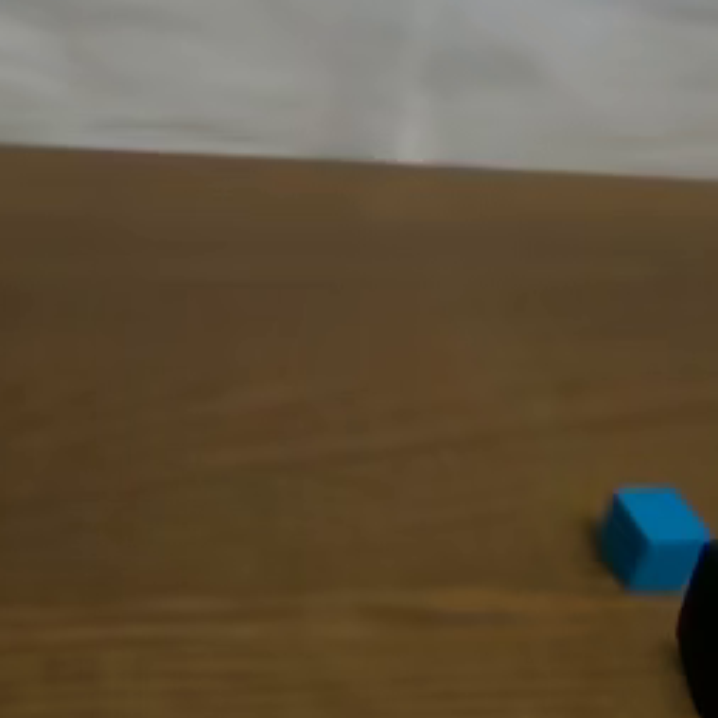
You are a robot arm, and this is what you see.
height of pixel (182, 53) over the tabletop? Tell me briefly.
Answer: Measured up from the tabletop, pixel (182, 53) is at 70 millimetres.
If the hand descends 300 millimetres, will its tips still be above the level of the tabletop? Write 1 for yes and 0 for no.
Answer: 0
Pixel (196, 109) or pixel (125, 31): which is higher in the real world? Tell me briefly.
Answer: The one that's higher is pixel (125, 31).
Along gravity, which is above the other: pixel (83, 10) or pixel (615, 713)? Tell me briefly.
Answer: The one that's higher is pixel (83, 10).
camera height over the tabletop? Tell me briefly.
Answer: The camera is 259 millimetres above the tabletop.
